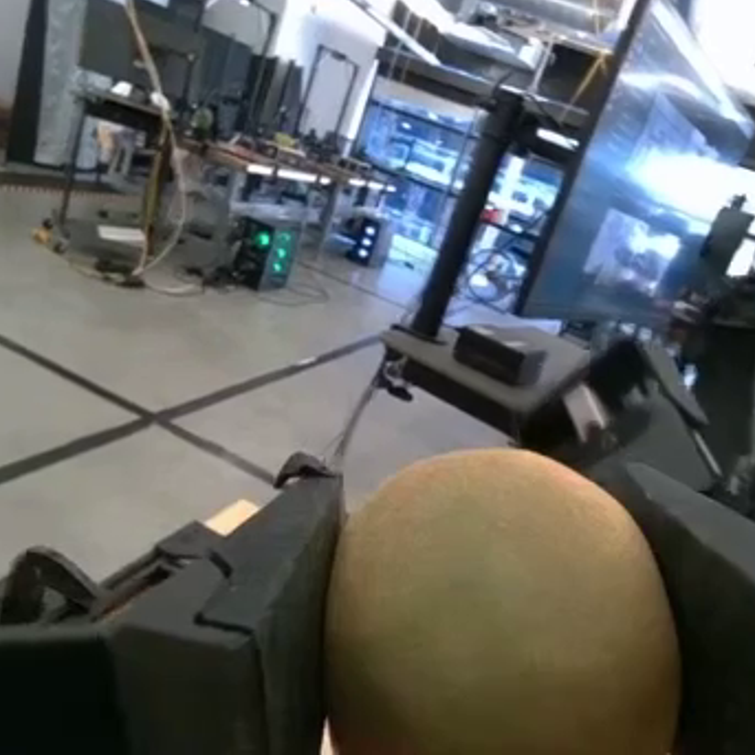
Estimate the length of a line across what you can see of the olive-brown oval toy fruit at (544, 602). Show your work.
Real size ≈ 4.1 cm
Endpoints: (329, 602), (665, 602)
Size in the image = 665 − 329 = 336 px
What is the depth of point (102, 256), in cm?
434.7
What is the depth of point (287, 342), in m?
4.134
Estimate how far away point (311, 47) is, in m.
5.753
